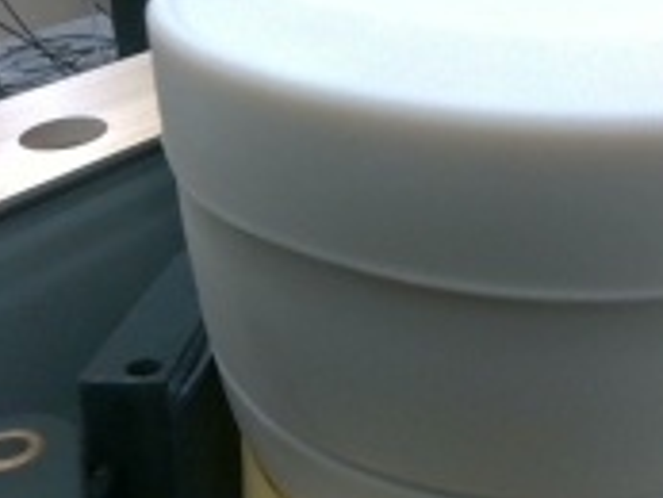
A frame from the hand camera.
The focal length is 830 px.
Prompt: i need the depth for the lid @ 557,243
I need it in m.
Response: It's roughly 0.049 meters from the lens.

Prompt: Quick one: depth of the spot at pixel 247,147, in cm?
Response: Its depth is about 5.5 centimeters.

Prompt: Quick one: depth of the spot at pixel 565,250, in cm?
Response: It's about 4.9 centimeters away.

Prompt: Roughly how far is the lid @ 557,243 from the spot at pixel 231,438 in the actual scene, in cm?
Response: That's roughly 4.8 centimeters.

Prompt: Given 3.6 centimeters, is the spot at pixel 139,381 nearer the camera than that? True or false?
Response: False.

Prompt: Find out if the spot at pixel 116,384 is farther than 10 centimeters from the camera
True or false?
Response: False.

